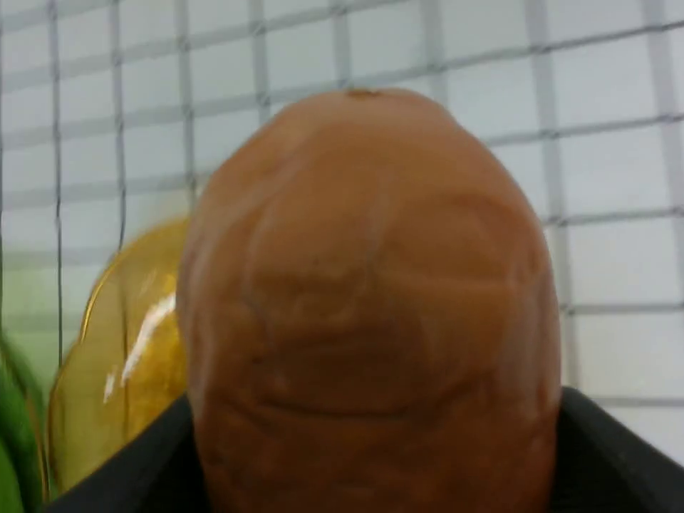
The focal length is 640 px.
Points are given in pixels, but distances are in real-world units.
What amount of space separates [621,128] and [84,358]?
0.276m

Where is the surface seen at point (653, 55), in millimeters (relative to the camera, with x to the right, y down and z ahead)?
(129, -83, 268)

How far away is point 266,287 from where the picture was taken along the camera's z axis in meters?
0.079

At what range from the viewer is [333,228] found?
0.258 ft

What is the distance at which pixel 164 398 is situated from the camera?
13.37 inches

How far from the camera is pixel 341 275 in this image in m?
0.077

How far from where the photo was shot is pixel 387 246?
0.257 ft

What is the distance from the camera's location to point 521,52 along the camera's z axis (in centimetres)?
28.9

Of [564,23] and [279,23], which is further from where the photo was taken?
[279,23]

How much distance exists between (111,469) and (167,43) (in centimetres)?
32.3

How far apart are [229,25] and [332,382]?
1.020ft

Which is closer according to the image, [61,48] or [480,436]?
[480,436]

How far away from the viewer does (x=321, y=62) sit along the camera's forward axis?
1.077ft

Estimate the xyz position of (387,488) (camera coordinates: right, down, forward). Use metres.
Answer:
(0.006, 0.031, 0.085)

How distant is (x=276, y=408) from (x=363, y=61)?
0.870 feet

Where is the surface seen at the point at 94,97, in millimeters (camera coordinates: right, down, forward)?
(-144, -93, 385)

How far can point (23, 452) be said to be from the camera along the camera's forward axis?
13.68 inches

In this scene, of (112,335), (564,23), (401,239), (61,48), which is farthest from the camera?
(61,48)

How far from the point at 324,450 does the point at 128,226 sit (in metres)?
0.311

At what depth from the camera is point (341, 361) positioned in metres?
0.079

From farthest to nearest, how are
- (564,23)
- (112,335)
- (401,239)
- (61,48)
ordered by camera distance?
(61,48)
(112,335)
(564,23)
(401,239)

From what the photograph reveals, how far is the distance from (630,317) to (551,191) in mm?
62

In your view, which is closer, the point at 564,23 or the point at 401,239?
the point at 401,239
